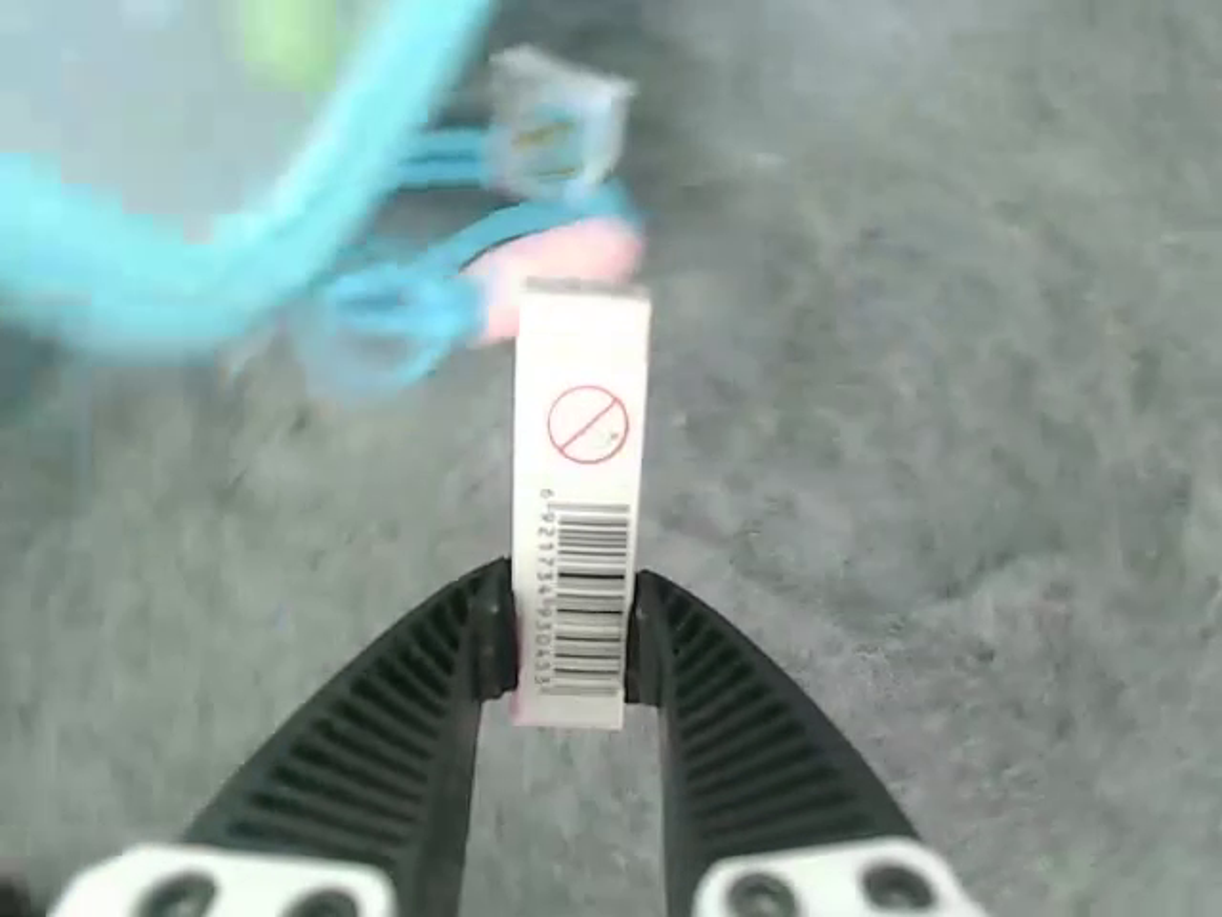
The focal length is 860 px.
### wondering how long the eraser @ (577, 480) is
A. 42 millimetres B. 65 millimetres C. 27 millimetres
B.

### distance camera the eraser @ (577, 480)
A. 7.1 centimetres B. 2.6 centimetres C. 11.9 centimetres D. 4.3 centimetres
C.

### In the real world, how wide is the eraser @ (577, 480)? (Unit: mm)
18 millimetres

